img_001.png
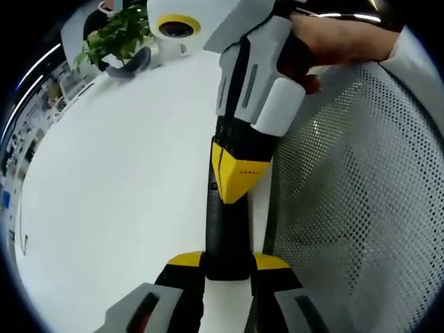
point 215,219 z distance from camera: 114 mm.
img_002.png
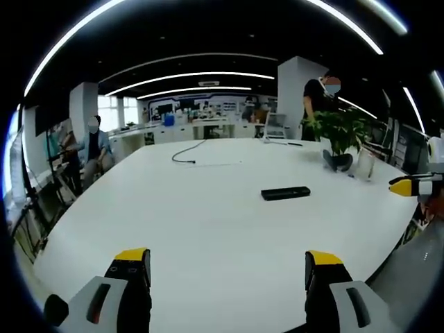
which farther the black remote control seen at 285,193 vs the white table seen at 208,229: The black remote control.
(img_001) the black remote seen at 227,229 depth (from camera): 109 mm.
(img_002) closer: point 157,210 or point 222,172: Point 157,210.
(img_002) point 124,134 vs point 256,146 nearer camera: Point 256,146.
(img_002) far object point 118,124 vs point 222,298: Point 118,124.
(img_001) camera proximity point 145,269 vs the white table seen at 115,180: Point 145,269.
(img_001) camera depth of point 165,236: 130 mm.
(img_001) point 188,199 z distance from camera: 150 mm.
